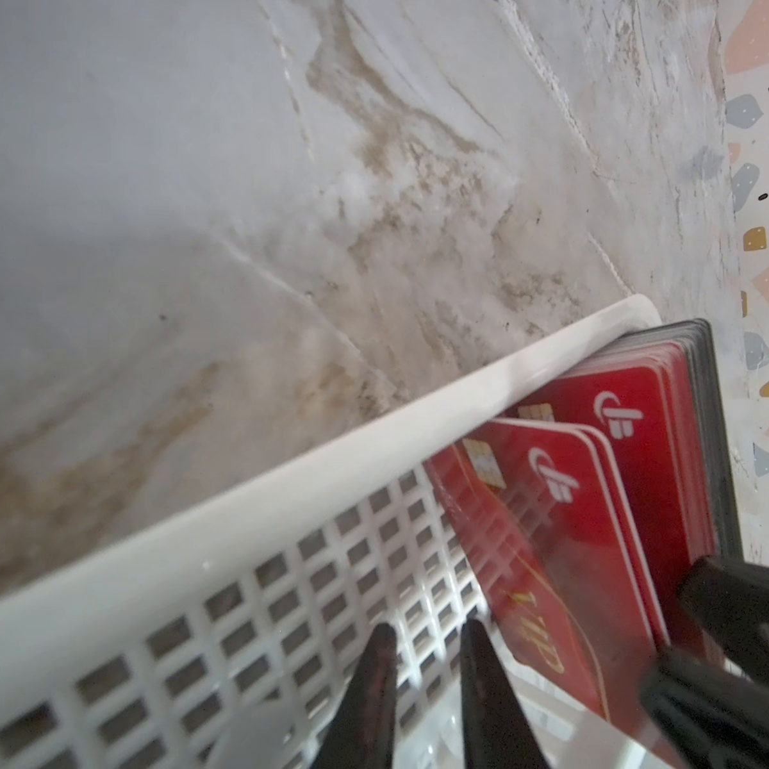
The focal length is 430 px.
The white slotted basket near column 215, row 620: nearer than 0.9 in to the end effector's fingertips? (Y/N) N
